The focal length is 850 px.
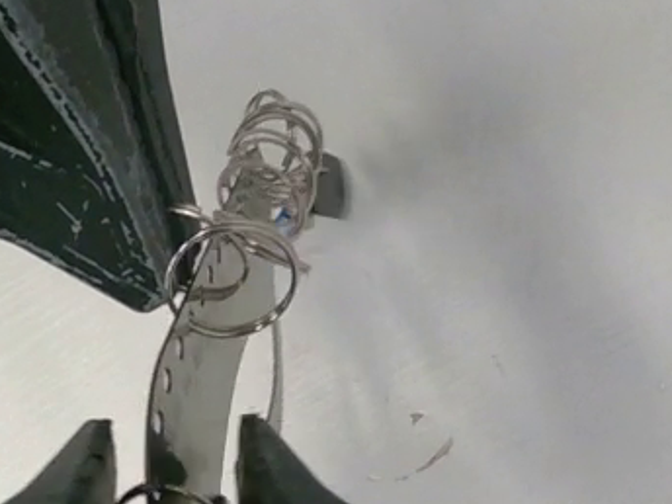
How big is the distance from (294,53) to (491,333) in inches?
5.56

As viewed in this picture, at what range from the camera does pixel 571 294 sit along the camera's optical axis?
0.333m

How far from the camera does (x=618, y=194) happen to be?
338 mm

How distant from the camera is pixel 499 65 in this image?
1.158 ft

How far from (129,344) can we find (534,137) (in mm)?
182

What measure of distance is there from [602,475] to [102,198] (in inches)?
9.79

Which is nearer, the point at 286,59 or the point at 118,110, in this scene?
the point at 118,110

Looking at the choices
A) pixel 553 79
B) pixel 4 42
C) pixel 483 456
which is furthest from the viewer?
pixel 553 79

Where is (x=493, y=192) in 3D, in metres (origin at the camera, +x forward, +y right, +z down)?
(0.344, 0.058, -0.022)

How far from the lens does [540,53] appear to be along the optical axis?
0.352 m

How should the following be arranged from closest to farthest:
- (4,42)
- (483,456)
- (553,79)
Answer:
(4,42) → (483,456) → (553,79)

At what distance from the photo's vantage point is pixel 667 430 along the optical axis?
32.0 centimetres

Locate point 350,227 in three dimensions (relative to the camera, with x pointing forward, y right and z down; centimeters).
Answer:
(34.9, 0.5, -0.9)

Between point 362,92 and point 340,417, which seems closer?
point 340,417

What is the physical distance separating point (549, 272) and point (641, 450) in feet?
0.235

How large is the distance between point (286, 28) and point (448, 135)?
0.273 ft

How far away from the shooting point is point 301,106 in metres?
0.351

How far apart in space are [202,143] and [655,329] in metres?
0.191

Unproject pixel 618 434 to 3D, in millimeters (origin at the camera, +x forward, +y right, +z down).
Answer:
(322, 100, 67)

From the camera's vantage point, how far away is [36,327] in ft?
1.184

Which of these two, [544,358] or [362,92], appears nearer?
[544,358]

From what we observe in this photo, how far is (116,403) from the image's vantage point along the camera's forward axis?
34.9cm

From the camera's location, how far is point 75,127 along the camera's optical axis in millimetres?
114
